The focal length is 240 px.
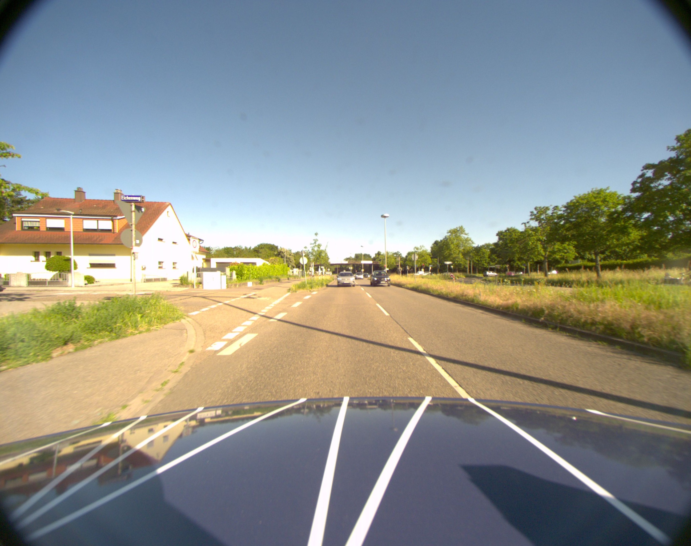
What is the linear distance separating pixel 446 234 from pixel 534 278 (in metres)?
40.6

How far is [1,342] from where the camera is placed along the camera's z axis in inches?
154

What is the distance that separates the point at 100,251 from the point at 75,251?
69.5 inches

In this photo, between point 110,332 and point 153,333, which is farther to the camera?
point 153,333

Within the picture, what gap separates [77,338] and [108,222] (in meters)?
21.5

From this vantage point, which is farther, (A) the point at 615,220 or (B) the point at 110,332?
(A) the point at 615,220

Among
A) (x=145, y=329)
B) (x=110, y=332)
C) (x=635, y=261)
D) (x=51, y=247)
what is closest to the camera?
(x=110, y=332)

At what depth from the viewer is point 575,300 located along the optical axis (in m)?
7.26

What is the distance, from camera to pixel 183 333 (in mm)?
6296

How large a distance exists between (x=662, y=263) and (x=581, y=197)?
15.8m

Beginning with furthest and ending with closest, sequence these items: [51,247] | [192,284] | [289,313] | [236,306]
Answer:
[51,247], [192,284], [236,306], [289,313]

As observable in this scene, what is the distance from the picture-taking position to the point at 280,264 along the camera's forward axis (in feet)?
153

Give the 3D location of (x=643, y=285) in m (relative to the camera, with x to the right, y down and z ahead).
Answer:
(8.16, 0.28, 6.68)

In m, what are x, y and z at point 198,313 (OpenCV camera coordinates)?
(-5.32, 1.37, 8.69)

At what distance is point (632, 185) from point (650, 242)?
6470 millimetres

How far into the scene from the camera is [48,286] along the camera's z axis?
1498 cm

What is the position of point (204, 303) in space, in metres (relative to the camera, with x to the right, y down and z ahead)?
(-6.47, 1.25, 11.06)

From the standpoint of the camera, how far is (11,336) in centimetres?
402

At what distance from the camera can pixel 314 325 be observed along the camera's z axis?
7.48m

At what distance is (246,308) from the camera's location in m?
10.1

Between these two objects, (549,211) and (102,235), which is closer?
(102,235)

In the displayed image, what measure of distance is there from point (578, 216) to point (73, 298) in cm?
4110

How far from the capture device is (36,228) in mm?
19206
